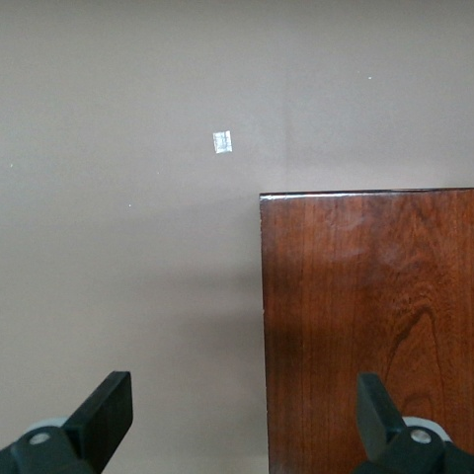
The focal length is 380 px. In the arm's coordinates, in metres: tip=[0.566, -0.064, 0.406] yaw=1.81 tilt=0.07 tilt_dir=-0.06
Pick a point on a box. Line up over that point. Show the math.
Box: pixel (395, 316)
Spot straight below the gripper: (263, 275)
Gap right in the picture ≈ 0.127 m
Gap up in the picture ≈ -0.042 m
Picture right, in the arm's axes = (cos(yaw), sin(yaw)) = (cos(1.81), sin(1.81)) = (-0.237, 0.972)
Picture up, in the arm's axes = (-sin(yaw), cos(yaw)) = (-0.972, -0.237)
Move = gap right × picture right + gap up × picture up = 0.127 × (-0.237, 0.972) + (-0.042) × (-0.972, -0.237) = (0.011, 0.133) m
Target = tip + move = (0.566, -0.064) + (0.011, 0.133) = (0.577, 0.069) m
Length of the move = √(0.011² + 0.133²) = 0.133 m
Already lined up (within 0.02 m)? 0.133 ≥ 0.02, so no
